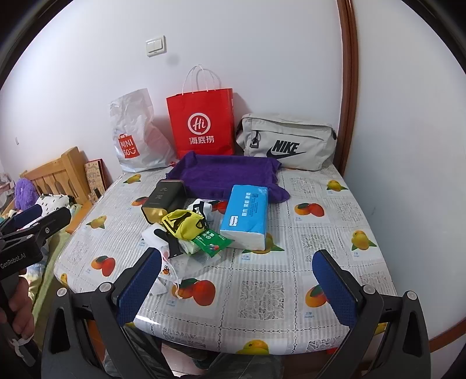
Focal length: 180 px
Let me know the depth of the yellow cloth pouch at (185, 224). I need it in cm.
It's roughly 33 cm from the lens.
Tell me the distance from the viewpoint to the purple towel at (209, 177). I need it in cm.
Maybe 60 cm.
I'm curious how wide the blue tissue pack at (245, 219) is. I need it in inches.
3 in
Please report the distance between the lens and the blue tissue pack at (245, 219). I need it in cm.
The camera is 36 cm from the blue tissue pack at (245, 219).
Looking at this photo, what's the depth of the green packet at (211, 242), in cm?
Somewhere near 33 cm.
